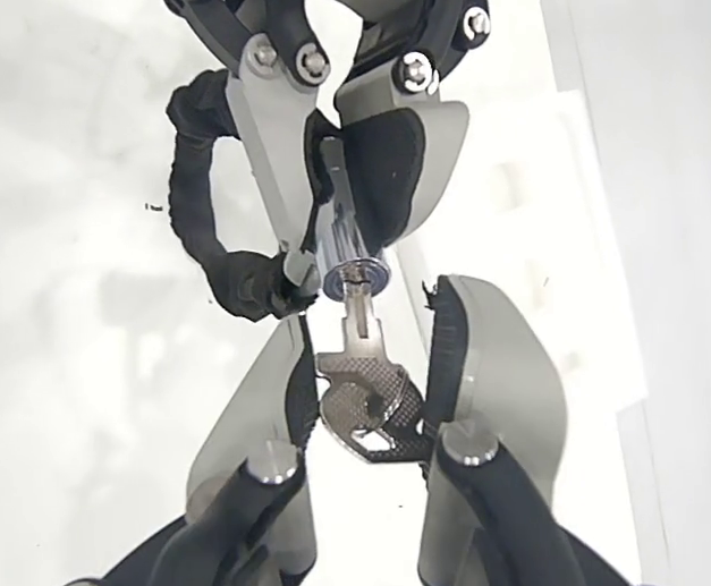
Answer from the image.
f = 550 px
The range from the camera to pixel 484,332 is ten centimetres.
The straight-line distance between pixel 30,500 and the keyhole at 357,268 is thirty-five centimetres.
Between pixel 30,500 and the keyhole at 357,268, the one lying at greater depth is pixel 30,500.
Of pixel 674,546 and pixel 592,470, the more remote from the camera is pixel 674,546.
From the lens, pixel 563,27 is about one hundred twenty-six centimetres away.
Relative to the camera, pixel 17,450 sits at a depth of thirty-seven centimetres.
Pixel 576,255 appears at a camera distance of fifty centimetres.
